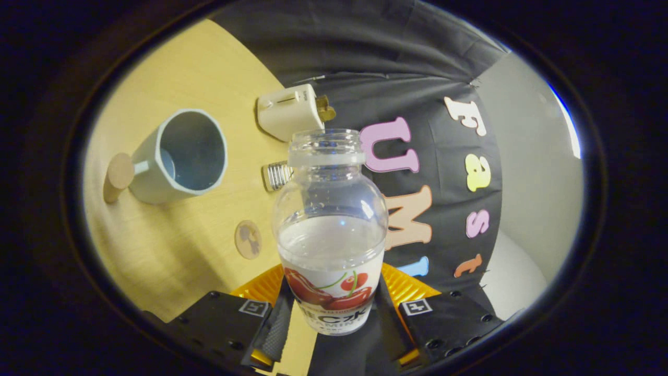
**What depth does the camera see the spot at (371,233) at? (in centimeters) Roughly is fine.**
Approximately 9 cm

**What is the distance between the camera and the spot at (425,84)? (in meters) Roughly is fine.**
Approximately 0.78 m

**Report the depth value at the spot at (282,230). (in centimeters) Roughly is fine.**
Approximately 9 cm

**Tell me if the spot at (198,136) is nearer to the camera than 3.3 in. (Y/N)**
N

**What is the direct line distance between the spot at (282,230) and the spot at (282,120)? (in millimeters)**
Approximately 398 mm

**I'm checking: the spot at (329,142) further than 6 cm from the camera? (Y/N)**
Y

